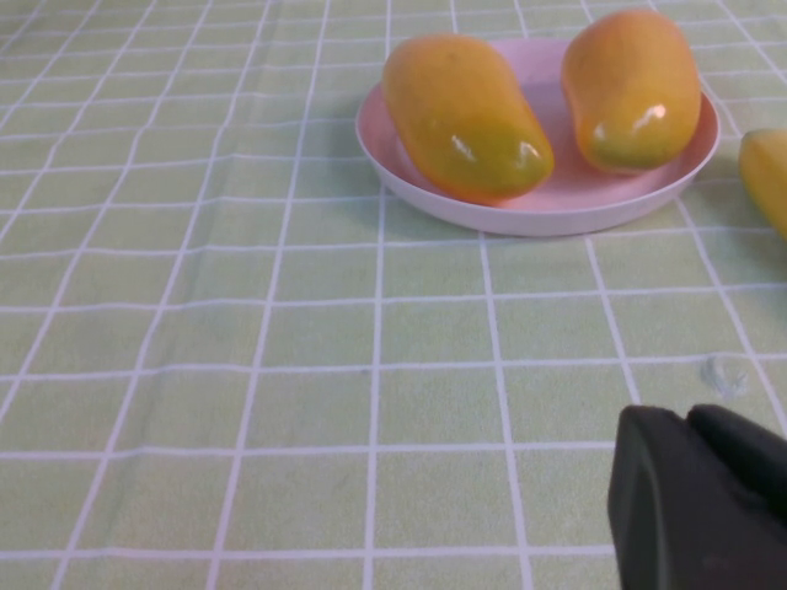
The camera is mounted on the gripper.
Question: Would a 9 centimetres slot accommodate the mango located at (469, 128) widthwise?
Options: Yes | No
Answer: Yes

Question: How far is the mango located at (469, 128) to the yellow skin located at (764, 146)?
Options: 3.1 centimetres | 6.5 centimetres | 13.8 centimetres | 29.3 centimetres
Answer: 13.8 centimetres

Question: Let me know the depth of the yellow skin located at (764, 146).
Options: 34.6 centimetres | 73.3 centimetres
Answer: 34.6 centimetres

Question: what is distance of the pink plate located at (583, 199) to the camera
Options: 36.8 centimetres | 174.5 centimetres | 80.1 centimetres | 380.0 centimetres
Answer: 36.8 centimetres

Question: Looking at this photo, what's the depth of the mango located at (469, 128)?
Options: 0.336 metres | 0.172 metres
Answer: 0.336 metres

